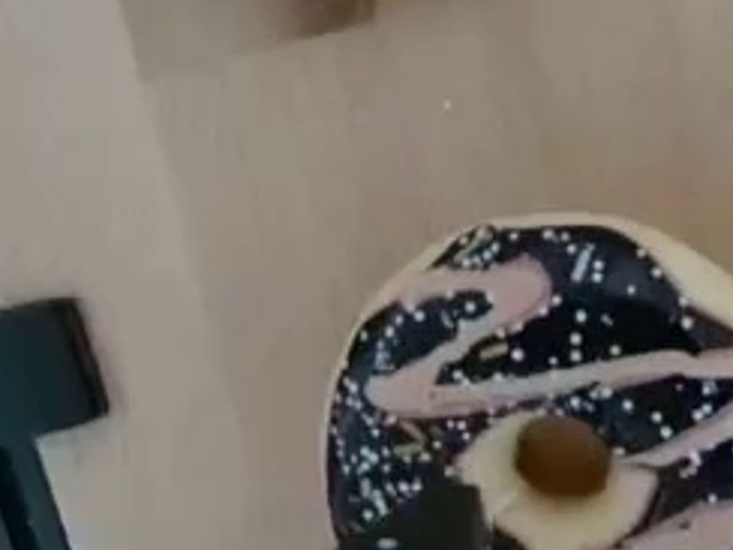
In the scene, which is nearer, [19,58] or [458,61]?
[458,61]

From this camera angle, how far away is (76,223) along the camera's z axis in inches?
7.90

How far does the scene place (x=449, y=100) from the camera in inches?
6.70

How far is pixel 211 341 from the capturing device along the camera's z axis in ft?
0.641

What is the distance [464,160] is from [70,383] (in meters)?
0.090

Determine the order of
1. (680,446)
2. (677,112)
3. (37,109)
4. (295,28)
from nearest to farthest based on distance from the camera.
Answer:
(680,446) → (677,112) → (295,28) → (37,109)

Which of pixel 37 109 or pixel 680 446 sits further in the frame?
pixel 37 109

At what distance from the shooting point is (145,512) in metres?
0.208

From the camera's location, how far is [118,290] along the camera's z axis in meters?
0.200

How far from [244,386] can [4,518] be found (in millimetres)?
64

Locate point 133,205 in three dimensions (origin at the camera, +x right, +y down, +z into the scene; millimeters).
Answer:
(-41, -12, 195)

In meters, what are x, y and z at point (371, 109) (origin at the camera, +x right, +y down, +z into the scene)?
(0.002, -0.029, 0.176)

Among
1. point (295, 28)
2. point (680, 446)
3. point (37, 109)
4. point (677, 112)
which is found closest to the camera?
point (680, 446)

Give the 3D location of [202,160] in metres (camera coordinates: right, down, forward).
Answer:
(-0.028, -0.020, 0.189)

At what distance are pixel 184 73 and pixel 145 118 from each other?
12 mm

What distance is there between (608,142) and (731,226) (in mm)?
25

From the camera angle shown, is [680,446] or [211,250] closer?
[680,446]

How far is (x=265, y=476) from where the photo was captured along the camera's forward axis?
197 mm

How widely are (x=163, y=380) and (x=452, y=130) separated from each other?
0.076m

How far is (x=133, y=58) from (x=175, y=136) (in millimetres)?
15

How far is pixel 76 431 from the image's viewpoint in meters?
0.210

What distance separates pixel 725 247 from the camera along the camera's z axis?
6.22 inches

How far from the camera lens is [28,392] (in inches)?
8.08
